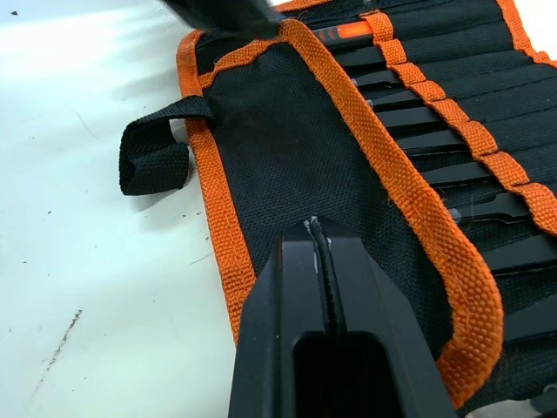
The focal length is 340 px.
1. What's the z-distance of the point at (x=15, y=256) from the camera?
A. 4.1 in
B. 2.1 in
A.
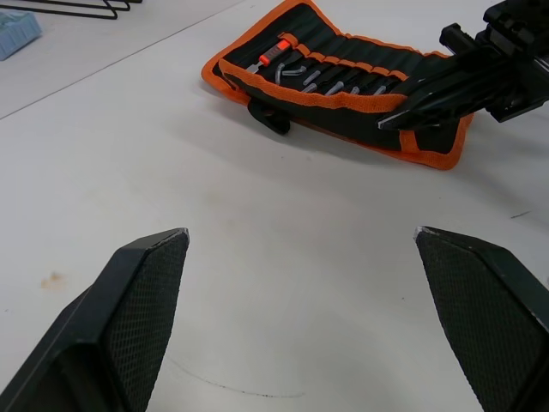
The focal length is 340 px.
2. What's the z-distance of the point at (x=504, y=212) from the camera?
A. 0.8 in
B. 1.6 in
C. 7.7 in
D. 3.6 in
C.
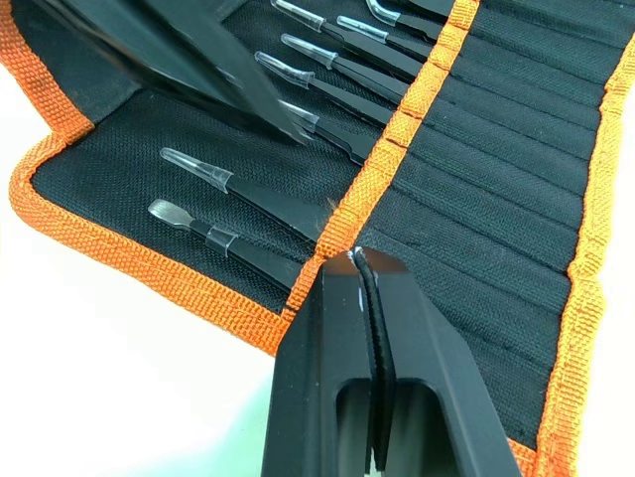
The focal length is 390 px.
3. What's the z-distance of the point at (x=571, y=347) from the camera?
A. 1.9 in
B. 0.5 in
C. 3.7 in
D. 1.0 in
C.
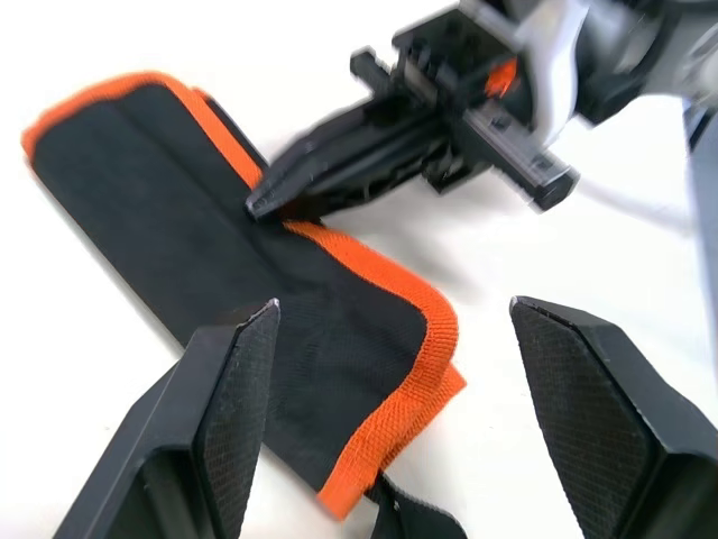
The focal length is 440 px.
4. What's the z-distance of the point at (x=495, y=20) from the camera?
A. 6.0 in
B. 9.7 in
A.
